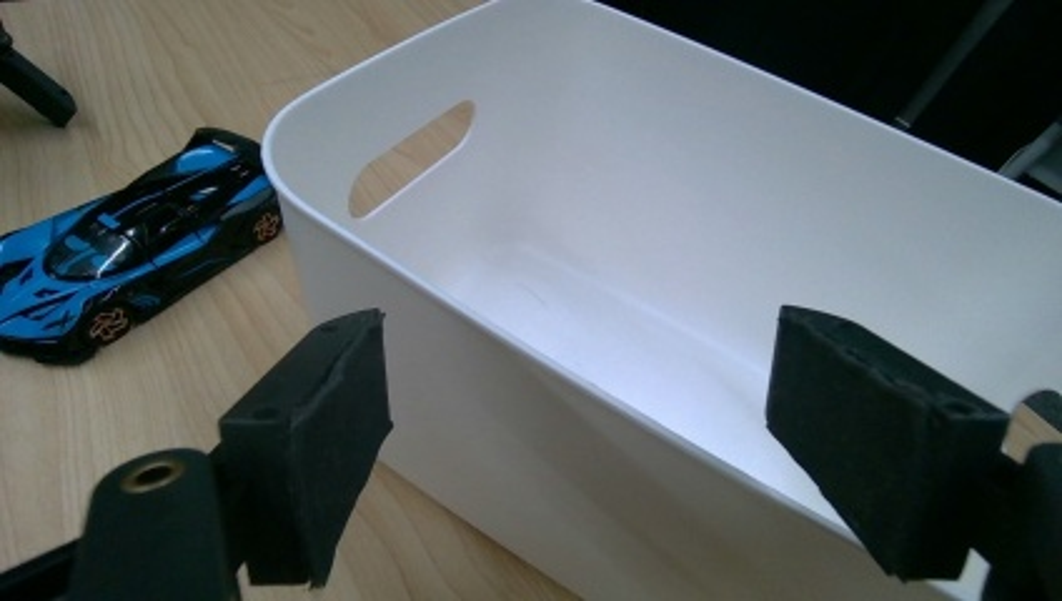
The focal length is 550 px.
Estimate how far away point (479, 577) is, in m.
0.22
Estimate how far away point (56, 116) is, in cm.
32.7
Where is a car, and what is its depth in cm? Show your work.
Location: (103, 261)
Edge pixels: (103, 198), (161, 306)
Size in pixels = √((161 − 103)² + (306 − 198)²) = 123 px
Actual size ≈ 6.1 cm
Depth = focal length × actual size / size in pixels = 550 × 6.1 / 123 = 27.3 cm
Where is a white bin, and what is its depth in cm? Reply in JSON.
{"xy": [662, 196], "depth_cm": 29.4}
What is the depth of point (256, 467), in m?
0.06
